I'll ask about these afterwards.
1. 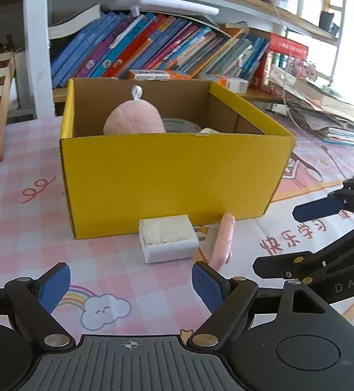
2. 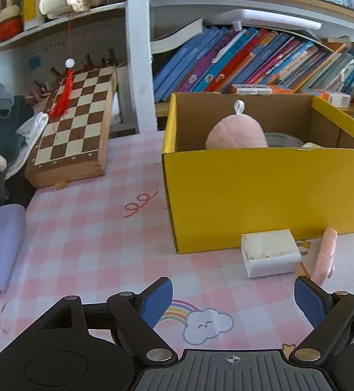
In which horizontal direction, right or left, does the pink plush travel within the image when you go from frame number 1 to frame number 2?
right

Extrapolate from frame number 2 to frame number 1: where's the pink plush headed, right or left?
left

